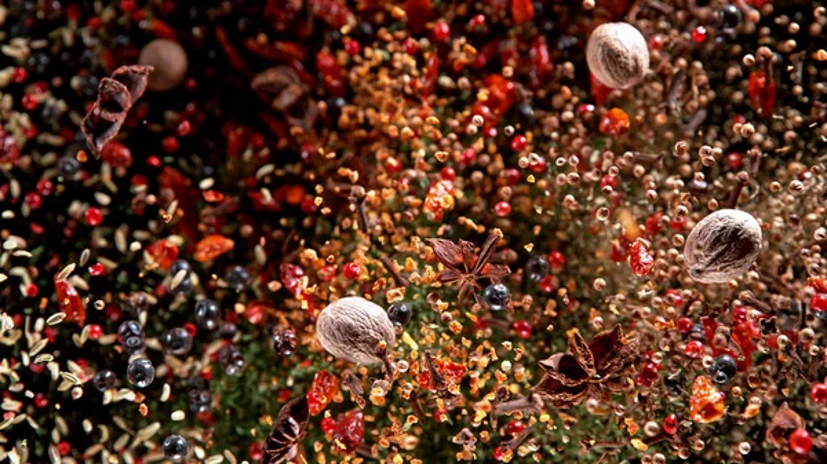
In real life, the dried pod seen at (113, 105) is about 0.03 meters long.
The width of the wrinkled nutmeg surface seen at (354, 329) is 0.02 meters.
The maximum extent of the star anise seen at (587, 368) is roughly 0.03 meters.
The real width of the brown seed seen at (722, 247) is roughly 0.02 meters.
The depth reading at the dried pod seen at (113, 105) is 0.41 meters.
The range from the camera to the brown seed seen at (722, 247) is 0.38 meters.
